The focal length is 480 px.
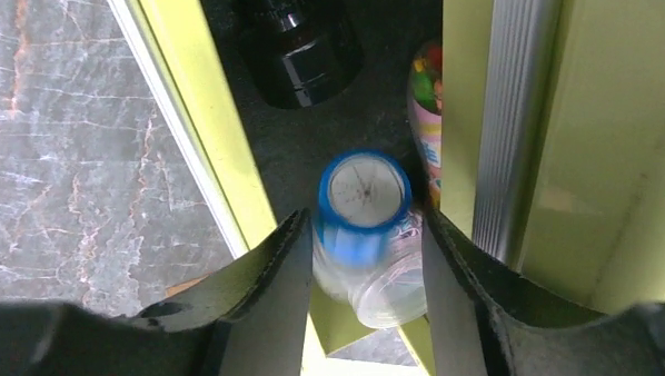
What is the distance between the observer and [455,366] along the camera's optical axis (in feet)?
0.287

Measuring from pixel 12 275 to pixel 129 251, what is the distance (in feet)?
0.160

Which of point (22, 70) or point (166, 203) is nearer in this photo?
point (22, 70)

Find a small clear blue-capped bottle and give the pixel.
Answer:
(361,219)

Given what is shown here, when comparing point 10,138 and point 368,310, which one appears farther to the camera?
point 368,310

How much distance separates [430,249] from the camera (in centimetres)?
11.8

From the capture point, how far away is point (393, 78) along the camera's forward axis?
0.733 feet

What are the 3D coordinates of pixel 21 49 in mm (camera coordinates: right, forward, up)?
(-109, 175, 49)

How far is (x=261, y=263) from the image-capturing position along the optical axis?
0.099 metres

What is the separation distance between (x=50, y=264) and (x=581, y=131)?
245 millimetres

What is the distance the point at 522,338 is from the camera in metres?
0.050

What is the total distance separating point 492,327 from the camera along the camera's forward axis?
0.206 ft

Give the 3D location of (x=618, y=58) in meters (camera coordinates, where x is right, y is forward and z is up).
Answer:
(0.036, 0.057, 0.016)

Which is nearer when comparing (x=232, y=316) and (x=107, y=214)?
(x=232, y=316)

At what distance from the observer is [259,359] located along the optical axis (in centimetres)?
7.6

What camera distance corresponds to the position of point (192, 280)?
286 millimetres

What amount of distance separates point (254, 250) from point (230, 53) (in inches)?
4.35

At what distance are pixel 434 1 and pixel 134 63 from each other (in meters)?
0.127
